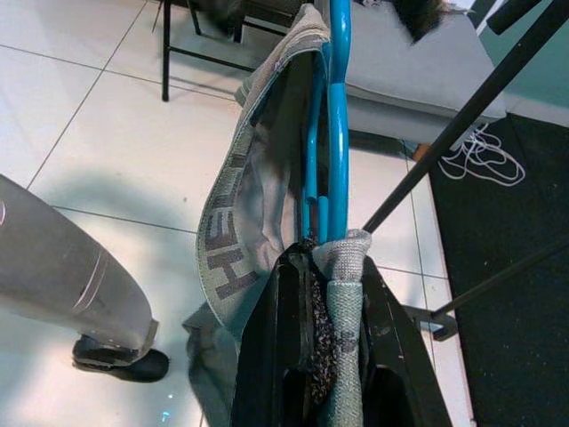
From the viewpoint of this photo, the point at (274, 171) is 5.4 inches away.
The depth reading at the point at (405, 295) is 38.4 inches.
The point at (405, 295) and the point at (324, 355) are 38.7 inches apart.
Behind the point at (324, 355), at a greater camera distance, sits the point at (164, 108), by 41.5 inches.
